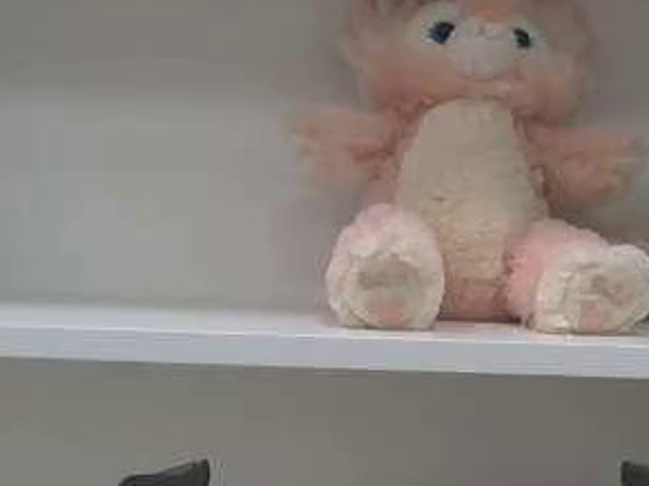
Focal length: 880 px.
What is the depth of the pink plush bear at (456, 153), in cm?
62.0
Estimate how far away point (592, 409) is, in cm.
72.6
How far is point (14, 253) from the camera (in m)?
0.715
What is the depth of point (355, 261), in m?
0.505
